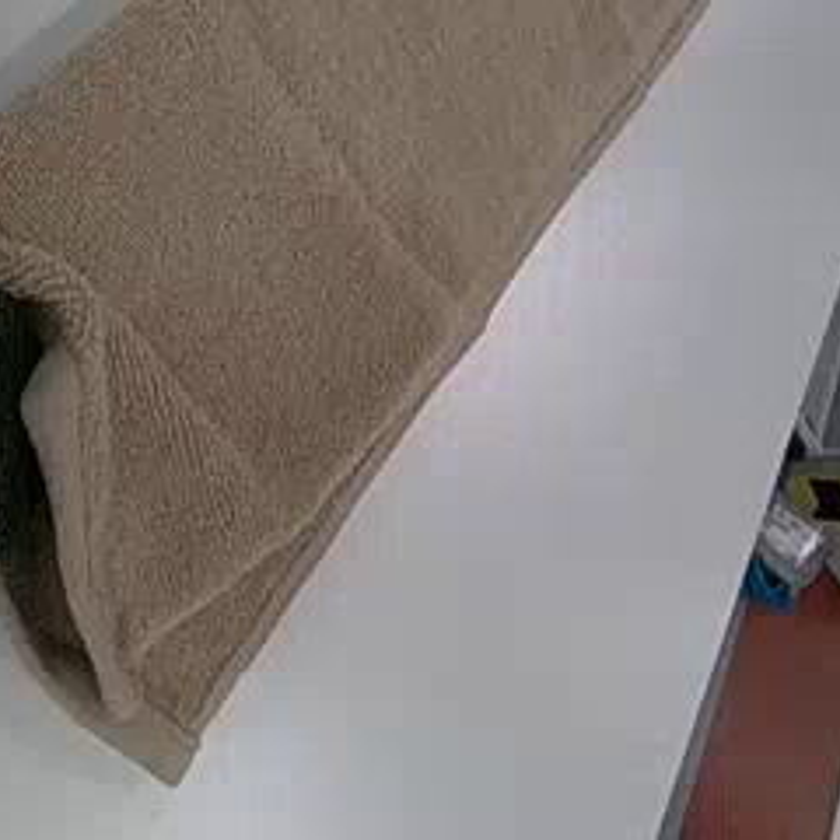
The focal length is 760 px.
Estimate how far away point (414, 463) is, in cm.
29.5
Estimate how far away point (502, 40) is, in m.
0.32
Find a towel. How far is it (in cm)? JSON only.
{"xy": [260, 197], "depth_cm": 25.7}
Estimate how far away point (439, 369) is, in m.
0.30
